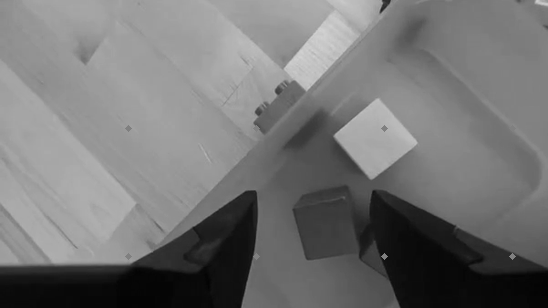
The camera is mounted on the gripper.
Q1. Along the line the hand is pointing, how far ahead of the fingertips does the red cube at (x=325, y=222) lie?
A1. ~3.6 cm.

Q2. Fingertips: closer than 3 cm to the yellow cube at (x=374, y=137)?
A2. No.

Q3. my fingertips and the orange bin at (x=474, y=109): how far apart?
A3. ~11.7 cm.

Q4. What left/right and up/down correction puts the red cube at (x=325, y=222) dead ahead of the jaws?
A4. 0.8 cm right, 3.1 cm down.

